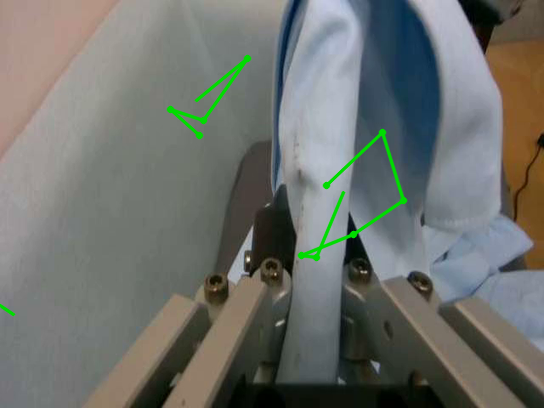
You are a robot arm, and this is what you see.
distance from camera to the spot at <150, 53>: 51.3 centimeters.
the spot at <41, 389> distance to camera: 32.6 centimeters.
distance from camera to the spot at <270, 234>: 11.8 centimeters.
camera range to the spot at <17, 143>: 33.5 centimeters.
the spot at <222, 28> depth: 58.6 centimeters.
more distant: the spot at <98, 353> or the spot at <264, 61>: The spot at <264, 61>.
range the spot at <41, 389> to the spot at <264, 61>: 56.1 centimeters.
